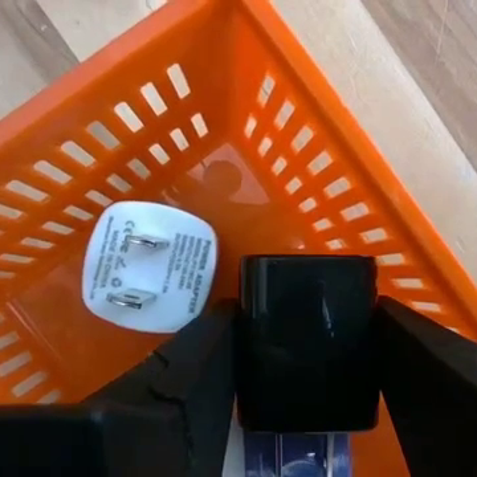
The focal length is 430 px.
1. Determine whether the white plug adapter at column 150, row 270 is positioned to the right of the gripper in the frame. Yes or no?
No
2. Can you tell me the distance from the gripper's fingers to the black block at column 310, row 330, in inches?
That's about 0.6 in.
